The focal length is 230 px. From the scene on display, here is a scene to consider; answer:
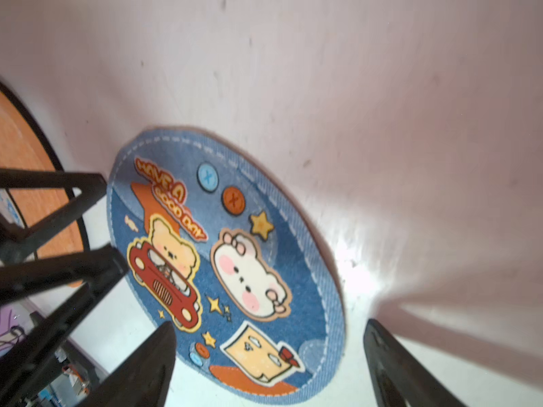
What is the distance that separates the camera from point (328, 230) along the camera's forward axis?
9.6 centimetres

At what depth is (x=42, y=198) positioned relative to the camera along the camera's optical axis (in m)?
0.235

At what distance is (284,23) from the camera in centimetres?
7.8

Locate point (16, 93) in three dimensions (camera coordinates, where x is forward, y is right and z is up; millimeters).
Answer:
(197, -218, 88)

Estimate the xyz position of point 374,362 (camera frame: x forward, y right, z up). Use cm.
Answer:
(8.9, 4.1, -5.8)

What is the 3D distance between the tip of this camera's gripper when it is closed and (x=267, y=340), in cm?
5.2

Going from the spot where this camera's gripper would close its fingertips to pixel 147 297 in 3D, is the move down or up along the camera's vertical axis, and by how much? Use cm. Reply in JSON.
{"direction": "down", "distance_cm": 2.6}

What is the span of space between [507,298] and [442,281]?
0.017m

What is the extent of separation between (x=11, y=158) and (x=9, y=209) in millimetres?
99

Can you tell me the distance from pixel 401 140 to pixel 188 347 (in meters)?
0.212

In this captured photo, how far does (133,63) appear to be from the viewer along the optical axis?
0.388ft

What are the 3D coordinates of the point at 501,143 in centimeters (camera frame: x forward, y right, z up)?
(6.2, 6.3, 1.5)

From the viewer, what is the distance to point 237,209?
0.117m

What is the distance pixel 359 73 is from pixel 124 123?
0.134m

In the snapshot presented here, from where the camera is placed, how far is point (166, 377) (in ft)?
0.278

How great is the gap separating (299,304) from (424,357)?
0.055 m

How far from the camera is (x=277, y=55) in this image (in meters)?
0.082

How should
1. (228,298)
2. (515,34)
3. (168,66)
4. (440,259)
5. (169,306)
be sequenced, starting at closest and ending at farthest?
(515,34), (440,259), (168,66), (228,298), (169,306)

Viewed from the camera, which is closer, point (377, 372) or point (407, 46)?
point (407, 46)

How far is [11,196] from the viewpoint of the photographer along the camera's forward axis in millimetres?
280

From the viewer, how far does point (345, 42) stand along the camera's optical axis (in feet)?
0.234

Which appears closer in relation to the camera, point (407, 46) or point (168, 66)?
point (407, 46)

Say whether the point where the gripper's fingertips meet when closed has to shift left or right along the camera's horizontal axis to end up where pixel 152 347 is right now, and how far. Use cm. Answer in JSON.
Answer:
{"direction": "left", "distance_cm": 4.0}

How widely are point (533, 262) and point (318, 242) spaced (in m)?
0.066

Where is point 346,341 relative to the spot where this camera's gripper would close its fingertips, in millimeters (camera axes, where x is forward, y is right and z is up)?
(15, 35, -12)

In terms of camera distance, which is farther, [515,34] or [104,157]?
[104,157]

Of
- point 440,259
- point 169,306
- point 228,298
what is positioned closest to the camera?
point 440,259
